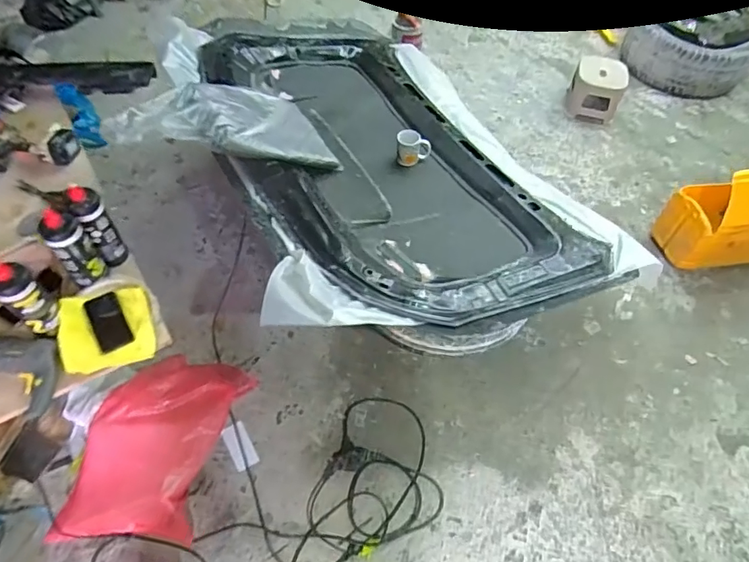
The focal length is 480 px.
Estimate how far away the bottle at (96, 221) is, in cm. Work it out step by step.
Edges: (70, 185), (125, 261)
Real size ≈ 24.5 cm
Apparent size = √((125 − 70)² + (261 − 185)²) = 94 px
Depth = focal length × real size ÷ apparent size = 480 × 24.5 ÷ 94 = 125.1 cm
